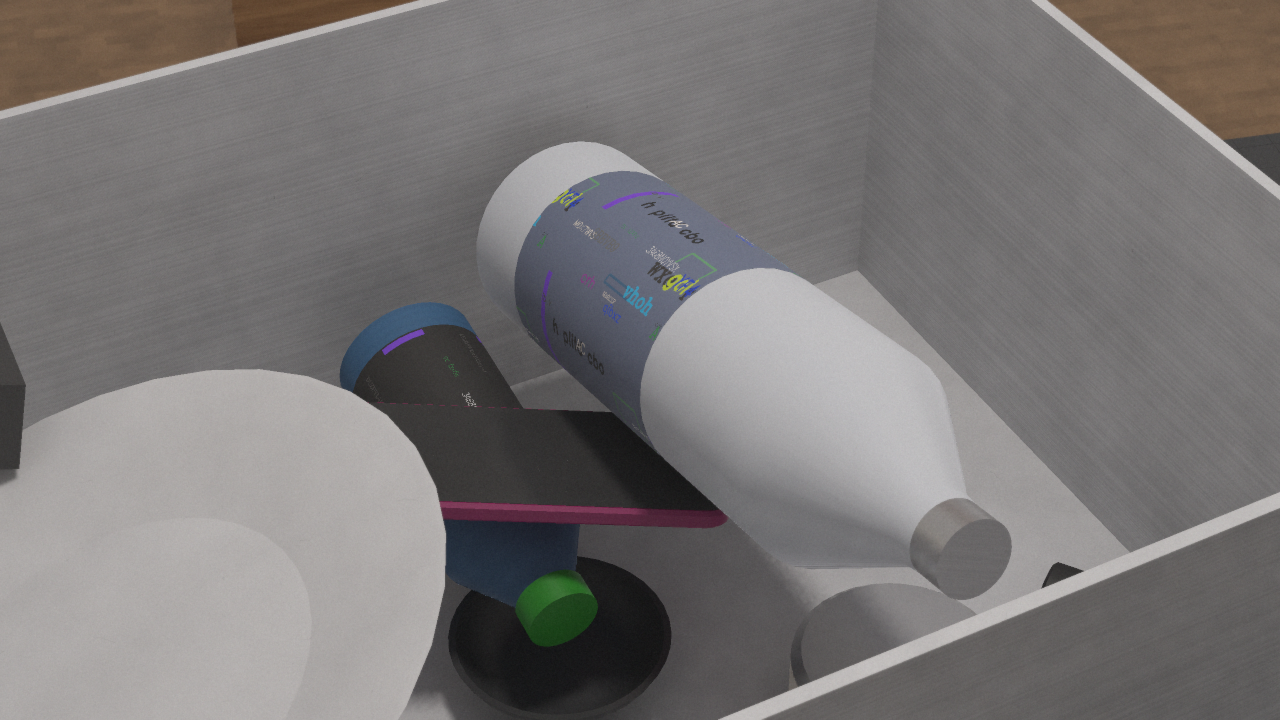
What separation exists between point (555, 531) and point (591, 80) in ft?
0.69

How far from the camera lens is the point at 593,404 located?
1.07 meters

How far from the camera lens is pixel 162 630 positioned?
2.440 feet

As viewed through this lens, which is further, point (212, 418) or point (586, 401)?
point (586, 401)

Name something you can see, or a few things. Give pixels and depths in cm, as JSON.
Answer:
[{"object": "phone", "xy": [548, 468], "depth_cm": 89.5}]

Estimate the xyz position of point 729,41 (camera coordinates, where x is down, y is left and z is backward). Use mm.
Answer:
(-143, -40, -1018)

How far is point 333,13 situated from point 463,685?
5.673 feet

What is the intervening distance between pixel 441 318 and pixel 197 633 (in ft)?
0.87

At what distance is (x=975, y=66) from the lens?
0.99 meters

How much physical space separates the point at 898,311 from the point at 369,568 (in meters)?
0.46

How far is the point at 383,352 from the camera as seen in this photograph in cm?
95.9

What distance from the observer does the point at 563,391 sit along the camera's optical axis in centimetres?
107.7

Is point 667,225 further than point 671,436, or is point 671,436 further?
point 667,225

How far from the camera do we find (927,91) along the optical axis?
1.03 metres

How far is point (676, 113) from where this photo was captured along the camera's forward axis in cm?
102.9

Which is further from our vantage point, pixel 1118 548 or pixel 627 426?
pixel 1118 548

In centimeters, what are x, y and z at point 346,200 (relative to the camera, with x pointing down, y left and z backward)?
(-6.8, 12.5, -96.9)

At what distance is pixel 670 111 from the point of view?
102.6 centimetres
